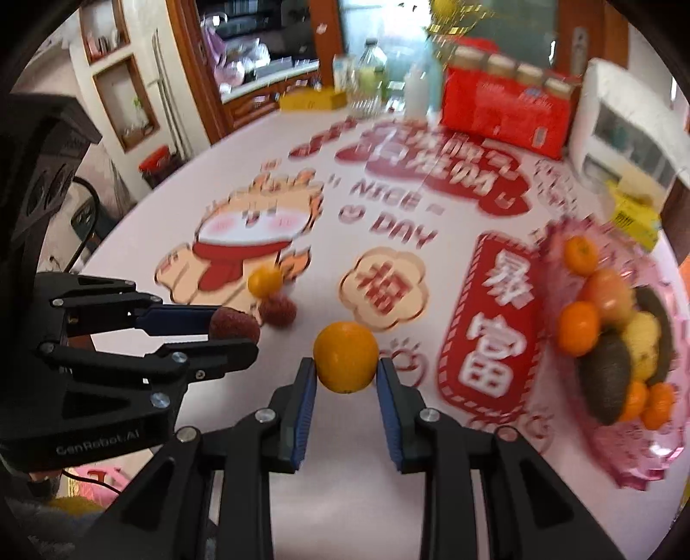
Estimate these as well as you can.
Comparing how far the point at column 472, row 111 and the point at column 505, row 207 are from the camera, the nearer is the point at column 505, row 207.
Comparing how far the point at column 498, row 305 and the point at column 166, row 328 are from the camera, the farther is the point at column 498, row 305.
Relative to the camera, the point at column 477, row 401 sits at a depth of 17.6 cm.
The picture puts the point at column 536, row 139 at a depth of 36.6 cm.
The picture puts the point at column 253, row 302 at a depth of 24.7 cm.
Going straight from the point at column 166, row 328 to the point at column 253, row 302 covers 12.6 cm.
